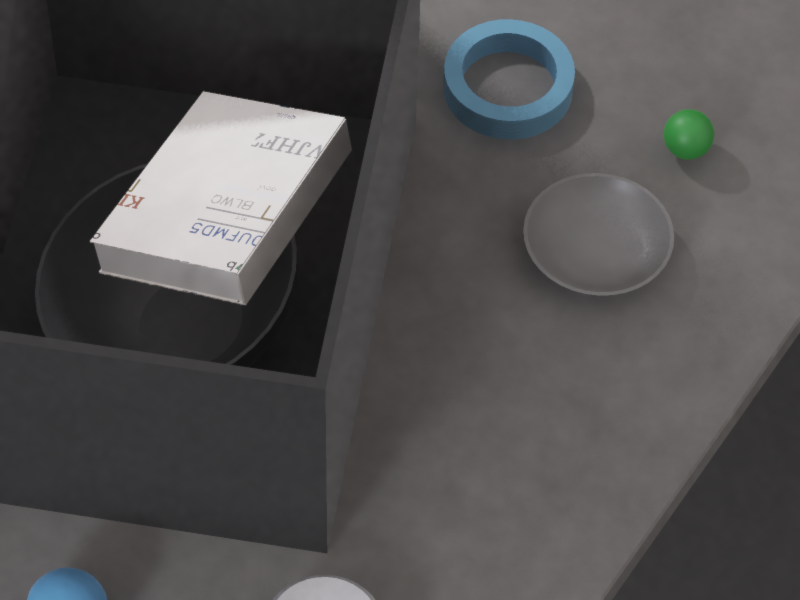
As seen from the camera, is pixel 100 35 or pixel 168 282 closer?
pixel 168 282

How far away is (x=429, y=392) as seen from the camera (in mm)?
1971

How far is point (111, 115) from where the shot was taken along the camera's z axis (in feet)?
6.922

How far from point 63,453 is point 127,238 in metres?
0.158

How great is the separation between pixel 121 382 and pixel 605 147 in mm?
529

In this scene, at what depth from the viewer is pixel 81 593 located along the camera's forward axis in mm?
1811

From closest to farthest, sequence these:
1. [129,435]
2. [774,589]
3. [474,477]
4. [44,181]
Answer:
[129,435], [474,477], [44,181], [774,589]

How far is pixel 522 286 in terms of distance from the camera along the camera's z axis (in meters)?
2.027

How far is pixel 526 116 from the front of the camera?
2090mm

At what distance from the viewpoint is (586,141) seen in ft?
6.913

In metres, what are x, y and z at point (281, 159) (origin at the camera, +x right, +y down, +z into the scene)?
(-0.085, -0.101, 1.905)

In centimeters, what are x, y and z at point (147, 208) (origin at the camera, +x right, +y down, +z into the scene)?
(-18.0, -6.5, 188.6)

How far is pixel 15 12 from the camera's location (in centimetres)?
196.0

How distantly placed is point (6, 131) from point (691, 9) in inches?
23.02

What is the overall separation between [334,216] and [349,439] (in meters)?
0.207

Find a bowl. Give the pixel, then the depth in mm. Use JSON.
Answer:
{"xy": [598, 234], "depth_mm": 2051}

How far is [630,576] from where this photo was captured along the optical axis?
8.886 feet

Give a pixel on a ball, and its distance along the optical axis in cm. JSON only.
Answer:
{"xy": [688, 134], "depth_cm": 206.8}

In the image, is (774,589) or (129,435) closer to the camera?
(129,435)
